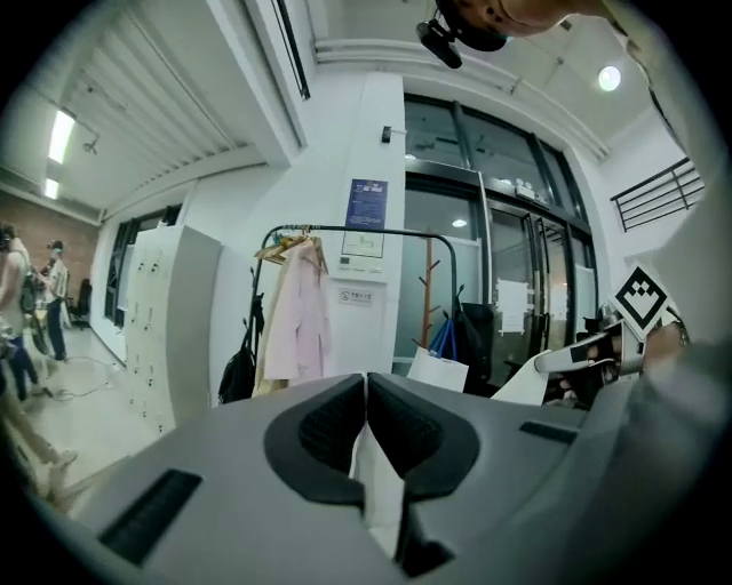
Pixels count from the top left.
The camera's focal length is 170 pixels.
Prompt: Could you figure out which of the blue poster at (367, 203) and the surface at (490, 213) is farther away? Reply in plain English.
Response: Of the blue poster at (367, 203) and the surface at (490, 213), the more distant from the viewpoint is the surface at (490, 213).

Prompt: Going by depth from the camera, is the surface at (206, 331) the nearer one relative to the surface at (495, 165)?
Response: yes

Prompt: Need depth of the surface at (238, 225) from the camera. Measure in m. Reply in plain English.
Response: The estimated depth of the surface at (238, 225) from the camera is 1.3 meters.

